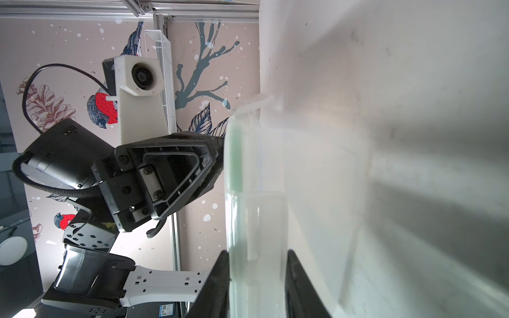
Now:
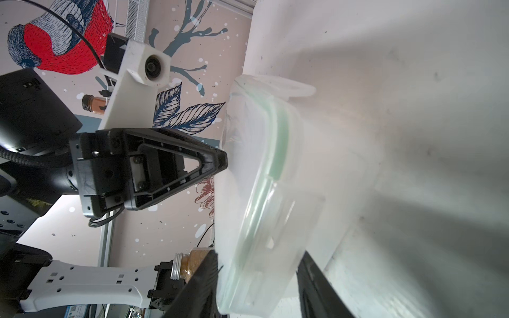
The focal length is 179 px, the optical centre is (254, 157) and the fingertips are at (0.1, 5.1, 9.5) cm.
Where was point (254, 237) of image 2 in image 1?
[235, 245]
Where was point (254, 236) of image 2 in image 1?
[234, 244]
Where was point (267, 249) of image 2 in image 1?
[249, 255]
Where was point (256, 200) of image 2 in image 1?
[229, 213]
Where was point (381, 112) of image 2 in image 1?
[354, 98]
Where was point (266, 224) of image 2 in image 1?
[241, 232]
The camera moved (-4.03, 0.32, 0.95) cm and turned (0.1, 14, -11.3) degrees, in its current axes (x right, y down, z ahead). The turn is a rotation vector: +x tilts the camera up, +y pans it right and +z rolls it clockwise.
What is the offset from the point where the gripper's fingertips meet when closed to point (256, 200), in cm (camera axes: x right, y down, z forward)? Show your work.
Same point in image 1: (229, 213)
Lens distortion: small
Corrected for the turn = (229, 213) rotated by (-0.1, -14, 11.3) degrees = (170, 207)
Parallax in x = 170 - 256 = -86 px
Pixels from centre = 170 - 254 = -84 px
Depth = (focal length × move right - pixels from centre × move ahead) / parallax = (179 × (-4.03) - (-84) × 0.95) / (-86) = (-721.37 - (-79.8)) / (-86) = -641.57 / (-86) = 7.5 cm
Right of the camera = (x - centre x) × depth / focal length = (256 - 254) × 7.5 / 179 = 0.1 cm
Down from the camera = (y - centre y) × depth / focal length = (200 - 157) × 7.5 / 179 = 1.8 cm
From the fingertips = (right, down, depth) - fingertips = (0.1, 1.8, 7.5) - (0.1, 5.1, 9.5) = (0.0, -3.3, -2.0) cm
Would closing now pinch that exact spot? no
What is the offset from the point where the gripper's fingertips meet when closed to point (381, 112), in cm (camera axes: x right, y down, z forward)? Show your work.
Same point in image 1: (354, 98)
Lens distortion: small
Corrected for the turn = (354, 98) rotated by (-0.1, -14, 11.3) degrees = (311, 119)
Parallax in x = 311 - 381 = -70 px
Pixels from centre = 311 - 254 = 57 px
Depth = (focal length × move right - pixels from centre × move ahead) / parallax = (179 × (-4.03) - 57 × 0.95) / (-70) = (-721.37 - 54.15) / (-70) = -775.52 / (-70) = 11.1 cm
Right of the camera ≈ 8.0 cm
Down from the camera ≈ -2.6 cm
From the fingertips = (right, down, depth) - fingertips = (8.0, -2.6, 11.1) - (0.1, 5.1, 9.5) = (7.9, -7.7, 1.6) cm
Would closing now pinch that exact spot? no
